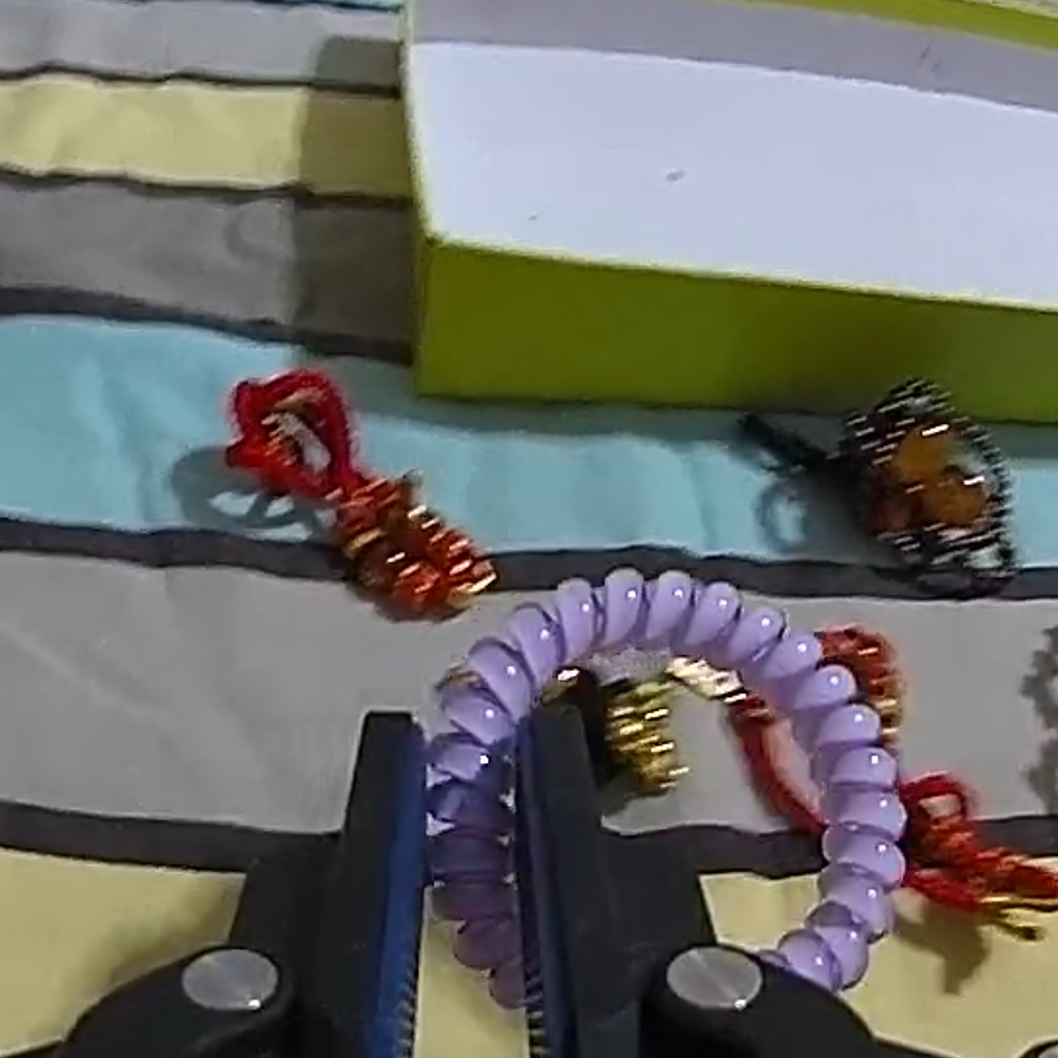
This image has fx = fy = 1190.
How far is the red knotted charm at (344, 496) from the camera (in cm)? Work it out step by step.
Actual size ~ 5.1 cm
Endpoints: (243, 380), (449, 616)
Size in the image = sqrt((449 - 243)**2 + (616 - 380)**2) = 313 px
Depth = focal length * actual size / size in the image = 1190 * 5.1 / 313 = 19.4 cm
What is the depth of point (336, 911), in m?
0.083
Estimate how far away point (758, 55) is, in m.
0.327
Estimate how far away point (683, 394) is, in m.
0.220
